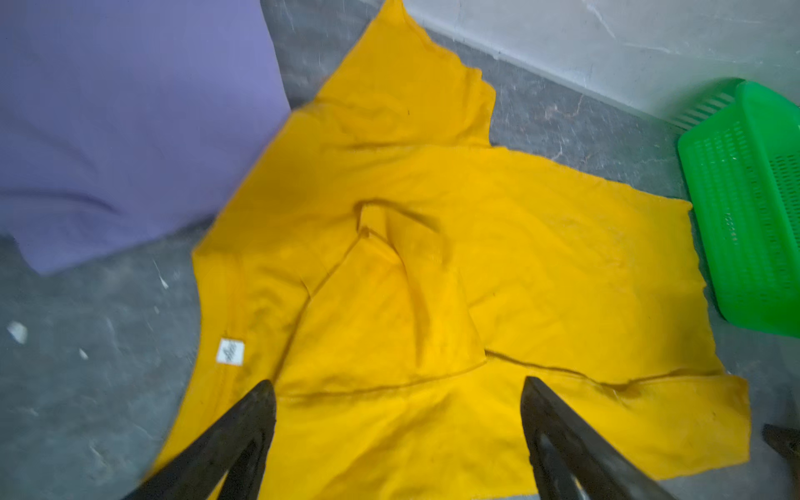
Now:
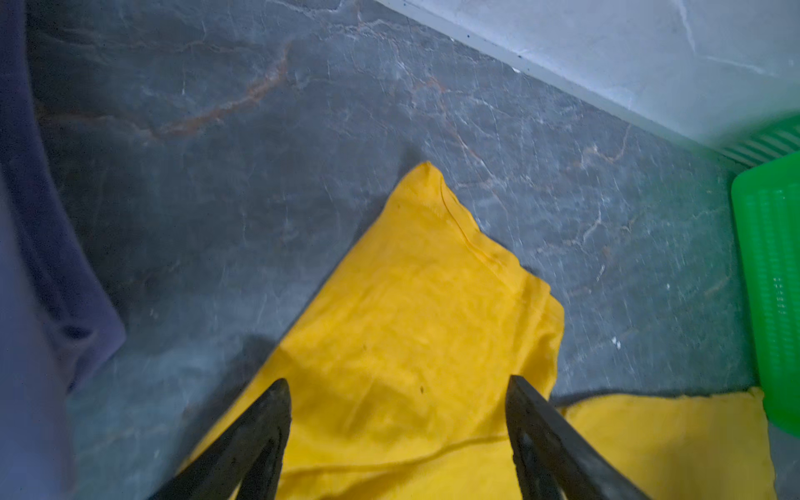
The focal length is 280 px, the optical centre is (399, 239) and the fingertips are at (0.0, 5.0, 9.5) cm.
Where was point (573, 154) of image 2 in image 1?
[539, 110]
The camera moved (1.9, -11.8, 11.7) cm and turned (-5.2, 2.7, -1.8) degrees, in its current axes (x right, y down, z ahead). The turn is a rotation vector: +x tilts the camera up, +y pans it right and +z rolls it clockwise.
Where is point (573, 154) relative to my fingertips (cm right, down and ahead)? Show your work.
Same point in image 1: (539, 110)
Lens distortion: small, but non-square pixels can throw off triangulation
Estimated depth ≈ 24.8 cm
Right of the camera ≈ 15.4 cm
Down from the camera ≈ -7.0 cm
From the fingertips = (right, down, depth) - fingertips = (15.4, -7.0, 24.8) - (0.0, 5.0, 9.5) = (15.4, -12.0, 15.3) cm
Between the fingers? no
